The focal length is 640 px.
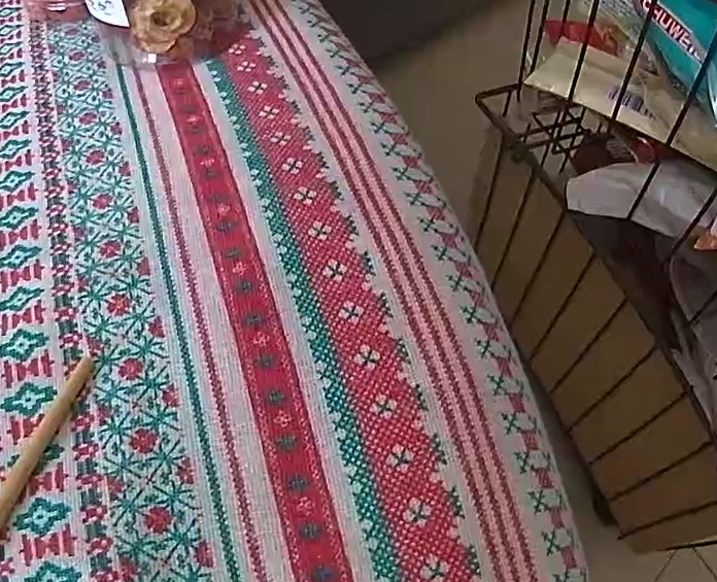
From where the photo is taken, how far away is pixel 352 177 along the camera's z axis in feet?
0.68

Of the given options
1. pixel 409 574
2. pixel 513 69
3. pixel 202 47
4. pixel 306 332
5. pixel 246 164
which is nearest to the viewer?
pixel 409 574

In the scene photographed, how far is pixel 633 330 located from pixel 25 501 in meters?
0.31

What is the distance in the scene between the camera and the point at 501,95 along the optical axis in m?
0.39

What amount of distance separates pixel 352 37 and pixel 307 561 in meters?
0.56

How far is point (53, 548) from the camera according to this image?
13.8 centimetres

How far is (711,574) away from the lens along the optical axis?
1.527ft

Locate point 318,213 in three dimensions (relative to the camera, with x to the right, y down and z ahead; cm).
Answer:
(-1.1, -2.4, 19.8)

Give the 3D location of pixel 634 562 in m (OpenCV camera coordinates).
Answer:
(0.241, 0.200, 0.460)

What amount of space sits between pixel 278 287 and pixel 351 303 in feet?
0.07

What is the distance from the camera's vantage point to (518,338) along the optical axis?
0.48 meters

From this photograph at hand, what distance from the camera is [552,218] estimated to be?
370mm

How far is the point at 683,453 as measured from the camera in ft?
1.05

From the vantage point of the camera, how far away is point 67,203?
0.653 ft

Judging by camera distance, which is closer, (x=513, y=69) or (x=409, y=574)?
(x=409, y=574)

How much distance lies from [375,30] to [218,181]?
489 mm

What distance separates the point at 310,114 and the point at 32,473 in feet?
0.50

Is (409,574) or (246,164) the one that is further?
(246,164)

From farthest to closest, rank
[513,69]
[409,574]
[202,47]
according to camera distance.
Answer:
[513,69]
[202,47]
[409,574]

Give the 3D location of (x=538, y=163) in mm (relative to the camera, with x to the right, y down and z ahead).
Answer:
(109, -79, 365)

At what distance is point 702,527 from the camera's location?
31.8cm

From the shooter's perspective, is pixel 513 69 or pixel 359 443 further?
pixel 513 69

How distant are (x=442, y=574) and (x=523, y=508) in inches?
1.15
